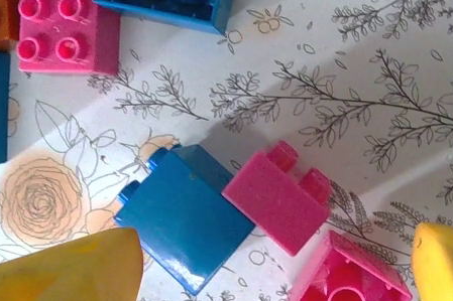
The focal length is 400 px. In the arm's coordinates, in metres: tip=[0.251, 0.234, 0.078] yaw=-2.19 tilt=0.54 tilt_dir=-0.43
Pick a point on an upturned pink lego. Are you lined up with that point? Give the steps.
Upturned pink lego: pixel (348, 299)
Spot straight below the gripper: (287, 215)
Offset right in the image ~ 0.020 m
Offset up in the image ~ -0.031 m
Image right, in the arm's axes = (cos(yaw), sin(yaw)) = (cos(-2.19), sin(-2.19)) = (-0.580, -0.814)
Image up, in the arm's axes = (-sin(yaw), cos(yaw)) = (0.814, -0.580)
Move = offset right * image right + offset up * image up = 0.020 * (-0.580, -0.814) + (-0.031) * (0.814, -0.580) = (-0.037, 0.002) m
Target = tip + move = (0.251, 0.234) + (-0.037, 0.002) = (0.214, 0.236) m
Length of the move = sqrt((-0.037)**2 + 0.002**2) = 0.037 m
Lined up (within 0.02 m)? 0.037 >= 0.02, so no
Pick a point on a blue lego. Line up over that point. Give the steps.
Blue lego: pixel (184, 214)
Spot straight below the gripper: (287, 215)
Offset right in the image ~ -0.034 m
Offset up in the image ~ 0.000 m
Image right, in the arm's axes = (cos(yaw), sin(yaw)) = (cos(-2.19), sin(-2.19)) = (-0.580, -0.814)
Image up, in the arm's axes = (-sin(yaw), cos(yaw)) = (0.814, -0.580)
Move = offset right * image right + offset up * image up = -0.034 * (-0.580, -0.814) + 0.000 * (0.814, -0.580) = (0.020, 0.028) m
Target = tip + move = (0.251, 0.234) + (0.020, 0.028) = (0.271, 0.262) m
Length of the move = sqrt(0.020**2 + 0.028**2) = 0.034 m
Lined up to begin with (within 0.02 m)? 0.034 >= 0.02, so no
